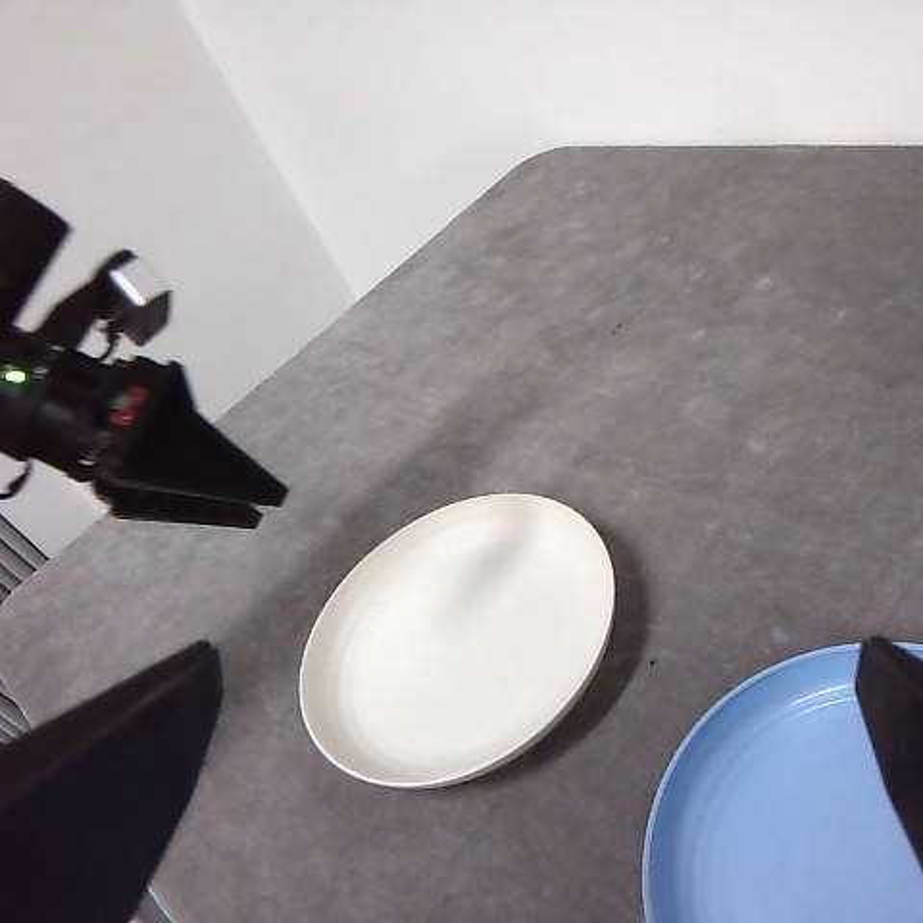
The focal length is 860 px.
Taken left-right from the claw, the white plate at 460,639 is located 4.8 cm left.
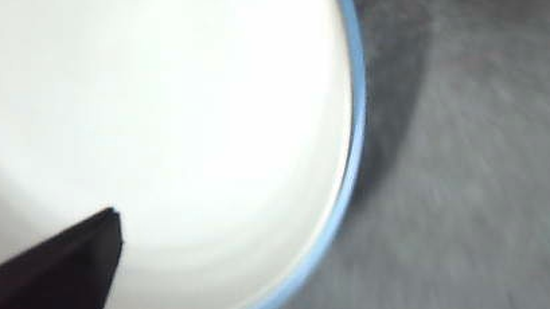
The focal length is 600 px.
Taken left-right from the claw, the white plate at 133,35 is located 7.3 cm left.
